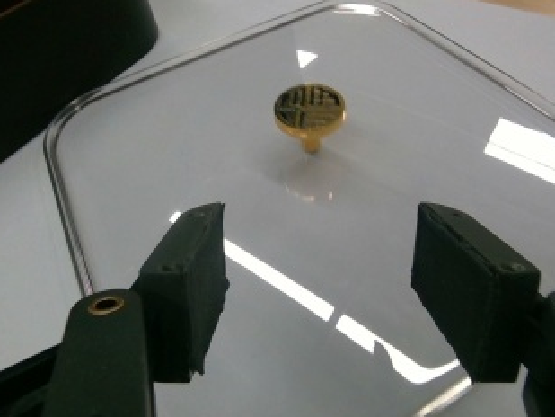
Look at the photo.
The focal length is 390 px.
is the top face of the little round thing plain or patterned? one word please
patterned
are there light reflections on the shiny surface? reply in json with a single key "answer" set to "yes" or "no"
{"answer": "yes"}
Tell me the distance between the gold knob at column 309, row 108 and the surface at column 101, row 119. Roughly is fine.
14 centimetres
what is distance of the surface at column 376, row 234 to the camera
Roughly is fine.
18 centimetres
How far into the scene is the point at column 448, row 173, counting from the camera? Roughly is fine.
19 centimetres
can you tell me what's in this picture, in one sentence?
a small gold knob with a dark patterned top stands on a shiny, clear-edged surface, with two dark gripper fingers reaching in from the left and right.
